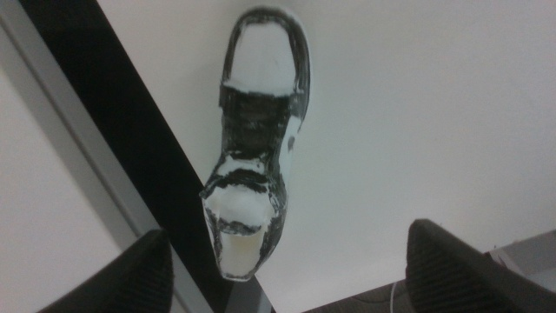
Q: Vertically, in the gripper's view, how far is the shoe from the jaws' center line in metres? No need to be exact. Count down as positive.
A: -0.03
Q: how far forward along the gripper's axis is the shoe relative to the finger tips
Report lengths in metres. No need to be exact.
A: 0.11
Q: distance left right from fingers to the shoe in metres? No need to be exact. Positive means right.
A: -0.01
